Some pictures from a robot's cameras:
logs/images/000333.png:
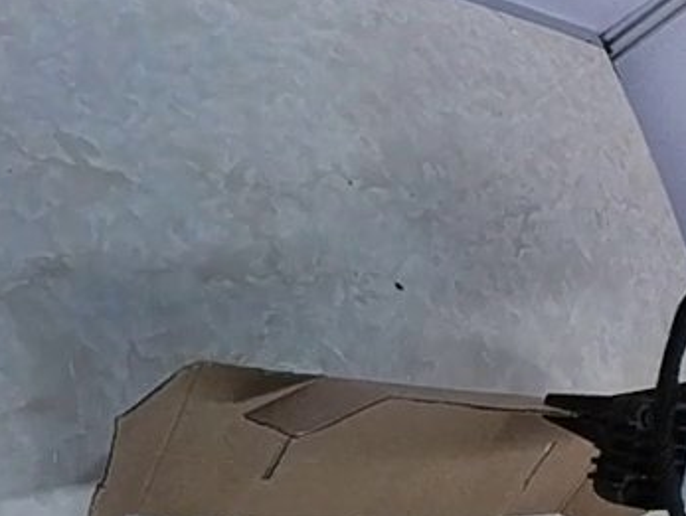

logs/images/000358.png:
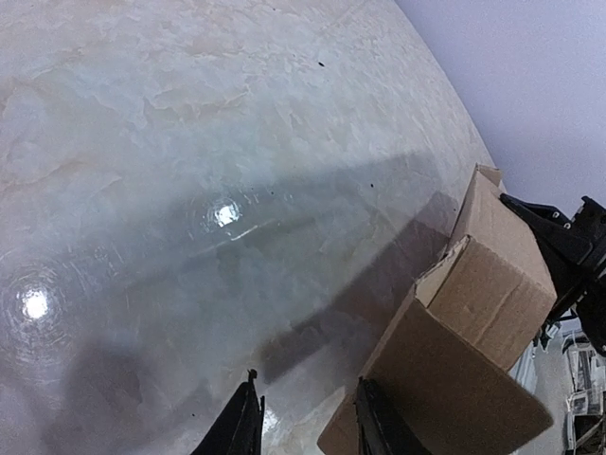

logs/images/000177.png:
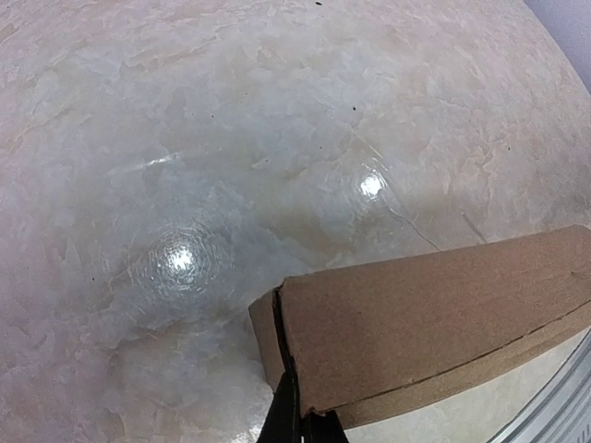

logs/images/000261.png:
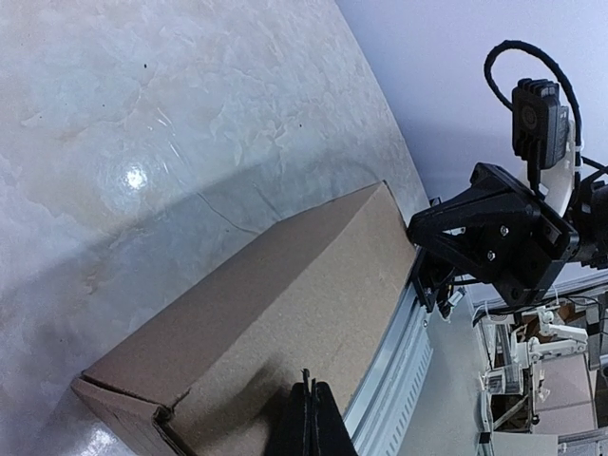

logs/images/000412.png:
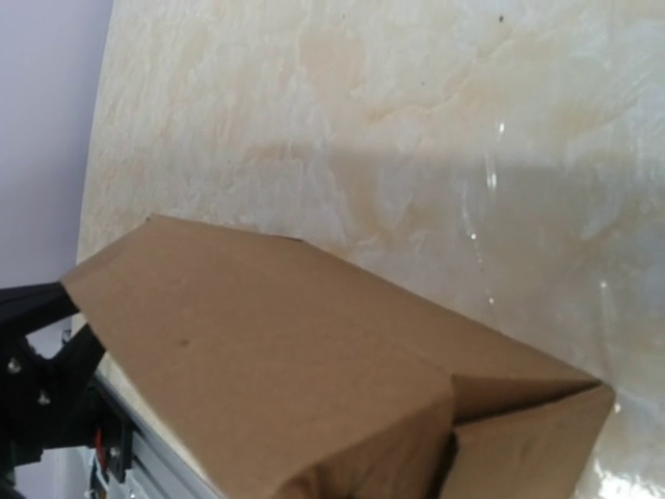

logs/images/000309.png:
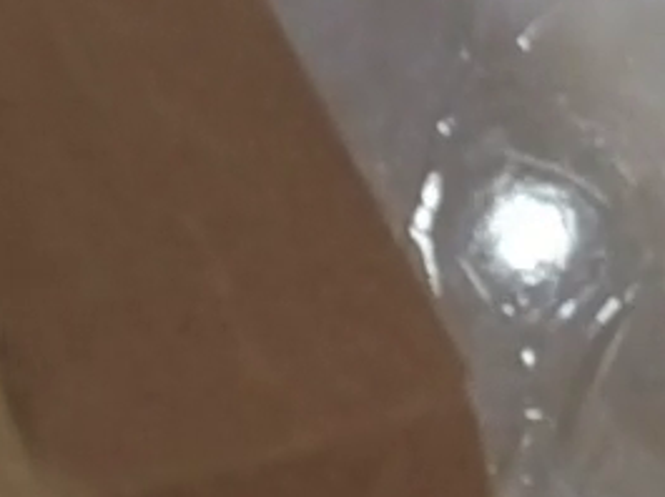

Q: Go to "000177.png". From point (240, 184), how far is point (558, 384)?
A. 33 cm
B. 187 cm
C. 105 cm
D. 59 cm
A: A
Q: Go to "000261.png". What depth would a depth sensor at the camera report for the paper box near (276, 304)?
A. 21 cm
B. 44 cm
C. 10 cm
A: C
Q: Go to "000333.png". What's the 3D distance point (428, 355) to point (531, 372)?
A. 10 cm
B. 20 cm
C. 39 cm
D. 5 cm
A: A
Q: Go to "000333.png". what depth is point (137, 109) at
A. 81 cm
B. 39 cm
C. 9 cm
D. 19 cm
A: B
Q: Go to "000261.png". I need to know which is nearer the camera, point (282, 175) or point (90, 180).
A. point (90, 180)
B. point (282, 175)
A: A
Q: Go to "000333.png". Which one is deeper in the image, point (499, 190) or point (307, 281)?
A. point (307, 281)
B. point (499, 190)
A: B
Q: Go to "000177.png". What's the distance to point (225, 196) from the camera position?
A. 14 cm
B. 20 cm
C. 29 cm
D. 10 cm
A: B
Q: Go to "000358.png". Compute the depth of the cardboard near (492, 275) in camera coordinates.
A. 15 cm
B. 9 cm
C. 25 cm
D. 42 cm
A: B
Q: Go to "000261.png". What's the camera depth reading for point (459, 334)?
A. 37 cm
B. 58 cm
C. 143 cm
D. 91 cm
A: B
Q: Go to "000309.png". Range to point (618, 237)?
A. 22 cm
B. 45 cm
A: A
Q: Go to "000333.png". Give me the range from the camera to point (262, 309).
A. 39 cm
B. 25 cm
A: A
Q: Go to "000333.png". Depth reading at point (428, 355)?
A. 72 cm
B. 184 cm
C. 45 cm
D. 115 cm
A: C
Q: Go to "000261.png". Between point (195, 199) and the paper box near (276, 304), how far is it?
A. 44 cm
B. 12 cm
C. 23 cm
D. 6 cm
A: B
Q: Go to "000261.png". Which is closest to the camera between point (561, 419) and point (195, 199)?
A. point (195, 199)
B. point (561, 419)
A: A
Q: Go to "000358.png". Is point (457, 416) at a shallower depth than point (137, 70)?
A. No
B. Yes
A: B
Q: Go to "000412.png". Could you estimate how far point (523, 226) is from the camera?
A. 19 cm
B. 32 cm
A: A
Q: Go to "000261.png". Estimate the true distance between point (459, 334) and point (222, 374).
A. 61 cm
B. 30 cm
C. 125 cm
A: A
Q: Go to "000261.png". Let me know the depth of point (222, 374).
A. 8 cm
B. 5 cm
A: A
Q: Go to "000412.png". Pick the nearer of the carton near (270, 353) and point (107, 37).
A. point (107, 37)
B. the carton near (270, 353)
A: B
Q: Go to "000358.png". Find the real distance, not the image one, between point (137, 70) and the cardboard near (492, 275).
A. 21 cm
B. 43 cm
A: A
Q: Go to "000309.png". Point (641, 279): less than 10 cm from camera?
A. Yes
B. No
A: B
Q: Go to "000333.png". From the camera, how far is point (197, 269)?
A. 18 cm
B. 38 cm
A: B
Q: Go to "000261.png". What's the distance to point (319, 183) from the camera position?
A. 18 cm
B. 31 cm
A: B
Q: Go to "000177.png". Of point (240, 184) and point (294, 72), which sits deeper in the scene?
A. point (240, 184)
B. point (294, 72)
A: B
